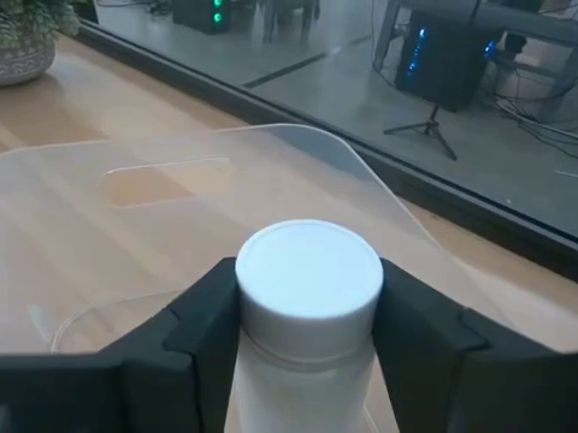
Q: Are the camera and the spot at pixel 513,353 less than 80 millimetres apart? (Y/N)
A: Y
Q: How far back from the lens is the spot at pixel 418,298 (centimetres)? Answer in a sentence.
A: Looking through the camera, the spot at pixel 418,298 is about 8.1 centimetres away.
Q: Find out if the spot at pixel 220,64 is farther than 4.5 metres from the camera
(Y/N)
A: N
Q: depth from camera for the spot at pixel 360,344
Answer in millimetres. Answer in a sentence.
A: From the lens, the spot at pixel 360,344 is about 94 millimetres away.
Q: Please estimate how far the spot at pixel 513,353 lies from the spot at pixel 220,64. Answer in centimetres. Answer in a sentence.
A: In the real scene, the spot at pixel 513,353 and the spot at pixel 220,64 are separated by 300.8 centimetres, point to point.
